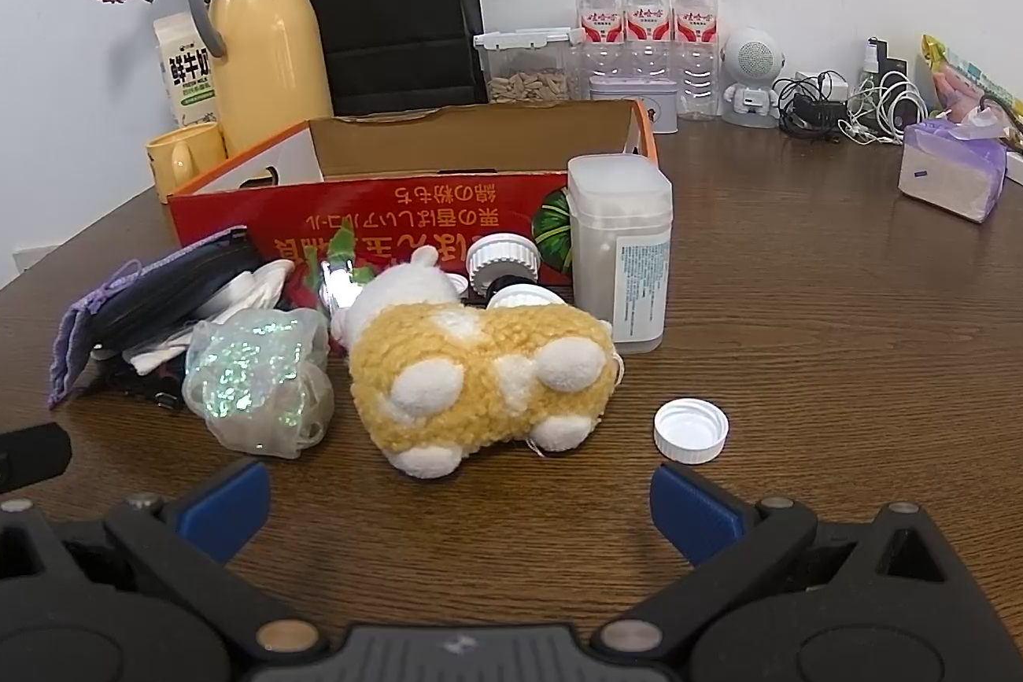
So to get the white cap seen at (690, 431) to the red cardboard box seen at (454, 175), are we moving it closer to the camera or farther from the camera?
farther
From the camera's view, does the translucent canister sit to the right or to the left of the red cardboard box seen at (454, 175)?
right
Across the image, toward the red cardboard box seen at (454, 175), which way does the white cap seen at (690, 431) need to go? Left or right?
left
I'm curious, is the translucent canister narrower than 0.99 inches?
no
